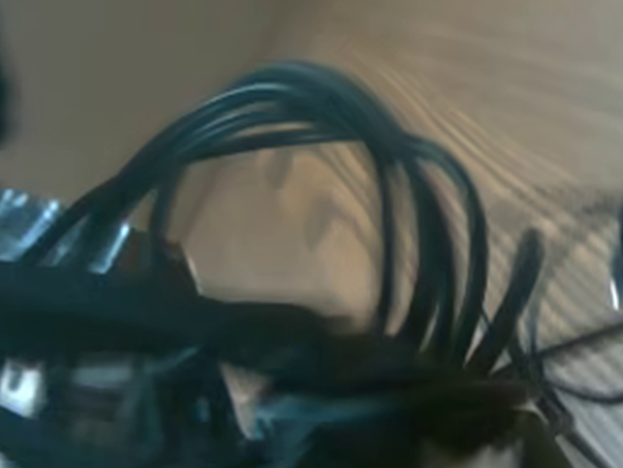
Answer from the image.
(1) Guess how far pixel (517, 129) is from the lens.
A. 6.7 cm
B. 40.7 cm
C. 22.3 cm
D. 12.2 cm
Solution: B.
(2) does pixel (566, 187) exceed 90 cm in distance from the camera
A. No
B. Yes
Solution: A.
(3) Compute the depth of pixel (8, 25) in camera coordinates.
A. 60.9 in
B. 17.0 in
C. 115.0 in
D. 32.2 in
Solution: D.
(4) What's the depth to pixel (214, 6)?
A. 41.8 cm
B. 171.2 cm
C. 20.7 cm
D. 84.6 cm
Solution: D.
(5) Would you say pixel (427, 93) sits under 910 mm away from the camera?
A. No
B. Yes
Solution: B.
